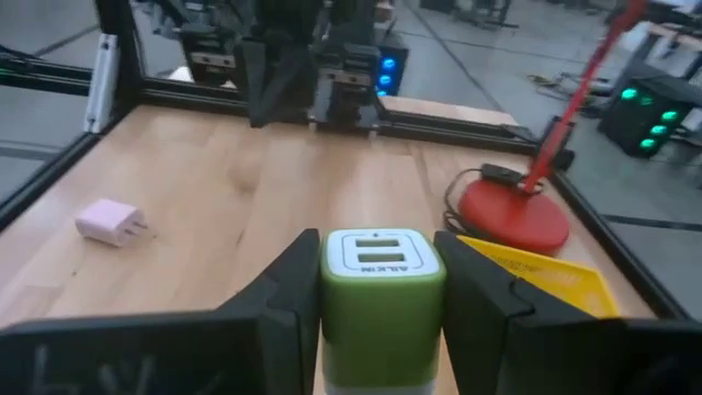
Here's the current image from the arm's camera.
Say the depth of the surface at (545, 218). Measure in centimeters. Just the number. 47.5
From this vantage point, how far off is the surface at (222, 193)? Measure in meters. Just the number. 0.453
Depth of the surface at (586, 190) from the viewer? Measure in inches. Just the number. 89.4
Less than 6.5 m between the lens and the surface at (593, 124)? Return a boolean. True
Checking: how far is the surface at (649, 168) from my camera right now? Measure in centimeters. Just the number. 268.8
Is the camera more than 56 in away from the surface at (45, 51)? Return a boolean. True
